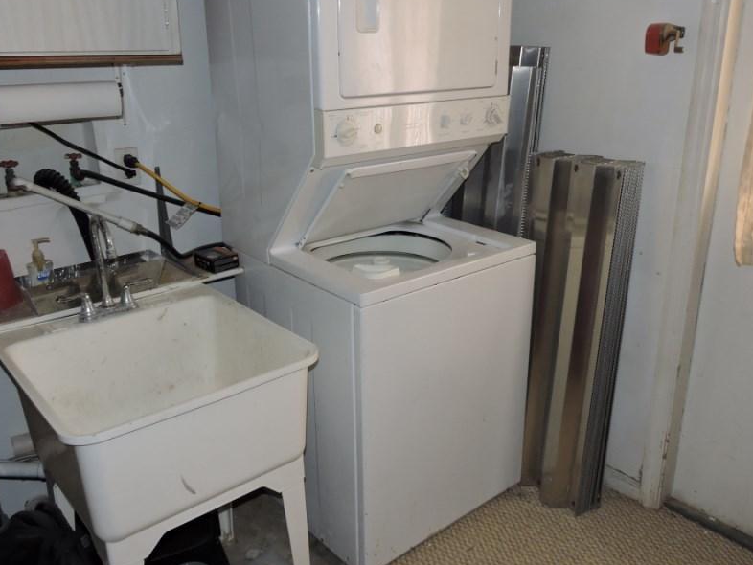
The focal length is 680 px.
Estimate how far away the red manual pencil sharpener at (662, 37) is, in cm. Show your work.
Edges: (644, 37), (684, 37)
Physical span ≈ 11.0 cm
Span in pixels = 684 - 644 = 40 px
Depth = focal length * physical span / span in pixels = 680 * 11.0 / 40 = 187.0 cm
